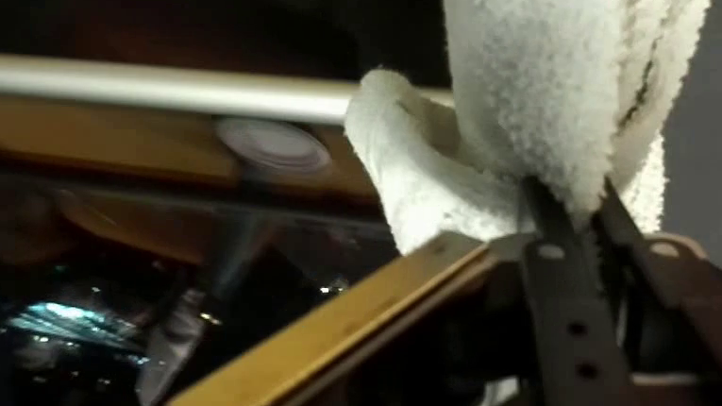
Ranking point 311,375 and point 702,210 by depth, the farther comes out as point 702,210.
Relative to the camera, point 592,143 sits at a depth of 141 mm.
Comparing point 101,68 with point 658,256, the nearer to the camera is point 658,256.
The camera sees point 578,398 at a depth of 80 mm.
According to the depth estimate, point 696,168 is 511 mm from the camera.
